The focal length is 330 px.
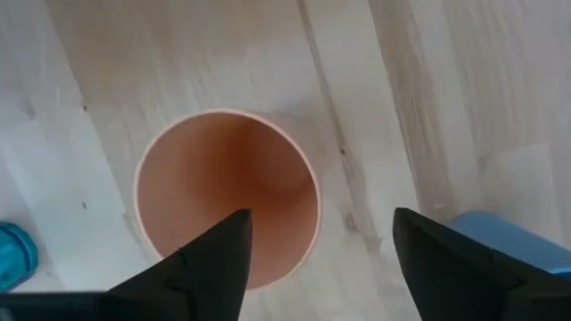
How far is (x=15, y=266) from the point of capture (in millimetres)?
288

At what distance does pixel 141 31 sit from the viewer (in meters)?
0.254

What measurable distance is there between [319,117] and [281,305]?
160 millimetres

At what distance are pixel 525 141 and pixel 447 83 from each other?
69mm

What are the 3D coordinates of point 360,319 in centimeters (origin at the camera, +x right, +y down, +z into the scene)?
(6.2, 13.2, 26.7)

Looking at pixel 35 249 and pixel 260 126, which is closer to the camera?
pixel 260 126

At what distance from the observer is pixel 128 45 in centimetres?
25.8

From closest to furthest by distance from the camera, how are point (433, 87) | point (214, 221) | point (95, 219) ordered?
point (214, 221) → point (433, 87) → point (95, 219)

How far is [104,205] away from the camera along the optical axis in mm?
285

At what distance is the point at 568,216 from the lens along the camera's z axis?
229 millimetres

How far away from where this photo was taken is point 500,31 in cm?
21.6

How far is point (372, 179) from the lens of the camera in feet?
0.809

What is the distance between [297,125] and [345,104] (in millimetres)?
39

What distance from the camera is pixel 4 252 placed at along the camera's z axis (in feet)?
0.931

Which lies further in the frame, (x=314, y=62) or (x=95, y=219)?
(x=95, y=219)

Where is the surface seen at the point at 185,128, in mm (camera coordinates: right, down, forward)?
(-40, -13, 134)

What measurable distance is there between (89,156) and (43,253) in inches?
4.26

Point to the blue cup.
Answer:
[517,249]

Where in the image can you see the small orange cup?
(228, 190)
